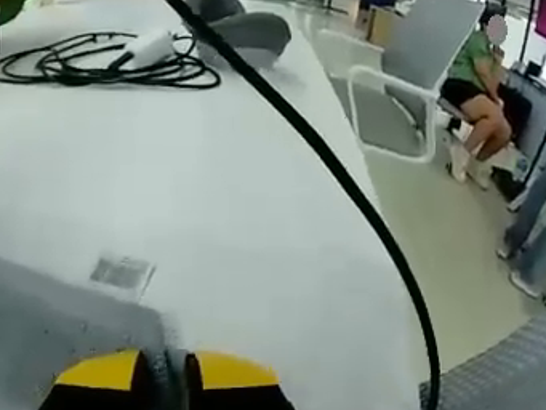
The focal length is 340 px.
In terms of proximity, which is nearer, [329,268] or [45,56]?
[329,268]

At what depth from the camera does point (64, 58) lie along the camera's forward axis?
0.354 metres

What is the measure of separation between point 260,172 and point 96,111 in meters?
0.159

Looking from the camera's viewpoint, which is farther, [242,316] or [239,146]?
[239,146]

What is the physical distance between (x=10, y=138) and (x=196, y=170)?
0.516 feet

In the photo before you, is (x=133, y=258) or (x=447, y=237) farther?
(x=447, y=237)

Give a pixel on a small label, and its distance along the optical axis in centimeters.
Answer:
[112, 276], 14.1 centimeters

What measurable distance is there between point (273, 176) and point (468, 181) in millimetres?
2479

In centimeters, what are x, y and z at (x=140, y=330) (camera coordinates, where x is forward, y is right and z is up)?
(12.4, -5.2, -5.2)

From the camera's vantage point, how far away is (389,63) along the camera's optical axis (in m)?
1.233

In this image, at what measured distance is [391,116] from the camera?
3.895ft

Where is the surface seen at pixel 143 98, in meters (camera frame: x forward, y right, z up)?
(0.295, -0.120, 0.103)

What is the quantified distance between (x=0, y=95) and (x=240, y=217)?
11.93 inches

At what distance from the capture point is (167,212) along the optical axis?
0.183 meters

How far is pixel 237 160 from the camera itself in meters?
0.240

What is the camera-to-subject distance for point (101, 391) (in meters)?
0.073

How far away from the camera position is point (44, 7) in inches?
31.78

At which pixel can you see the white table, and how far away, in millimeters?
(192, 180), 211 millimeters

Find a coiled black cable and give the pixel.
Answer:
(103,60)

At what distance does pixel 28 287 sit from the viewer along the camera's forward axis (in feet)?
0.394
